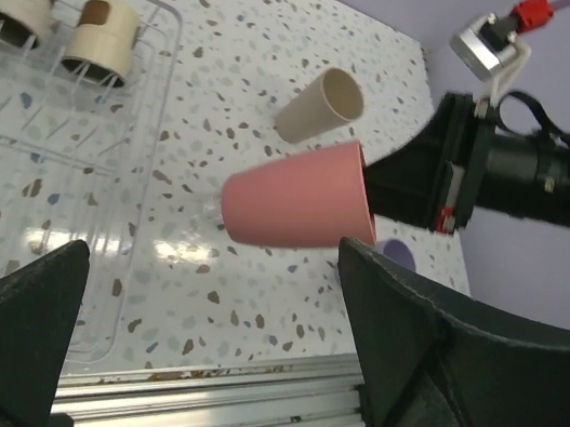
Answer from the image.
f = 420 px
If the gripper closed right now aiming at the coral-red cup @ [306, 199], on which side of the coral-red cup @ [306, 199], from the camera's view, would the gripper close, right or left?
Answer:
left
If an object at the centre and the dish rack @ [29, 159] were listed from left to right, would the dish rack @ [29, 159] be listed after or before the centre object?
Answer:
before
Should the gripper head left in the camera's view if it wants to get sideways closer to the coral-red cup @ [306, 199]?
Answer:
no
